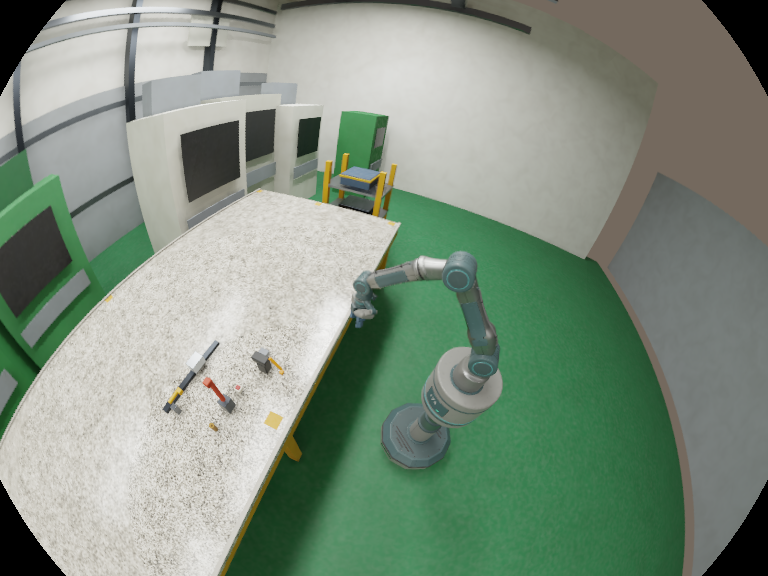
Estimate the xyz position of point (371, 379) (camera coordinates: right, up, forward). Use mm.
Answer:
(-108, -793, 2145)

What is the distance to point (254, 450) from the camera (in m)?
0.844

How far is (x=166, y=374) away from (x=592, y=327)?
5.118 m

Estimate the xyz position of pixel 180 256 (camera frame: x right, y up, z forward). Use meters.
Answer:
(-1.633, 0.253, 1.617)

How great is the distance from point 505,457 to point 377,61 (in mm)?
6809

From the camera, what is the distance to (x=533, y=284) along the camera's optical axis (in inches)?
149.94

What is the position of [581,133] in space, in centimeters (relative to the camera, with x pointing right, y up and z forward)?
(421.8, 330.0, 367.2)

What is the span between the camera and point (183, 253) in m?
1.649

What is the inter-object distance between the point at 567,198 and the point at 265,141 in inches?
242.99

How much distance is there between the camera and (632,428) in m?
1.869

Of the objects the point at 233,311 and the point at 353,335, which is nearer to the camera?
the point at 233,311

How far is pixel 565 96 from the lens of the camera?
333.5 cm

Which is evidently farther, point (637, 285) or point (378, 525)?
point (637, 285)

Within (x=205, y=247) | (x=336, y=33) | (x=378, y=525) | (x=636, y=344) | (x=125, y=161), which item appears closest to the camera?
(x=378, y=525)

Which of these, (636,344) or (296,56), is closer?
(636,344)

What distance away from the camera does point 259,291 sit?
1529 mm

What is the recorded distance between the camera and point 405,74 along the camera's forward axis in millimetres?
4113

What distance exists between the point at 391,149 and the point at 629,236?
6.692m

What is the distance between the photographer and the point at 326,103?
4887 millimetres

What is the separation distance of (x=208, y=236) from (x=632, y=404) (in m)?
5.447

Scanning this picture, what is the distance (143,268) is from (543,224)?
7014mm

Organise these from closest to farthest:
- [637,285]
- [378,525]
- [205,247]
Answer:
[378,525] → [205,247] → [637,285]

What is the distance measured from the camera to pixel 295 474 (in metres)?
1.416
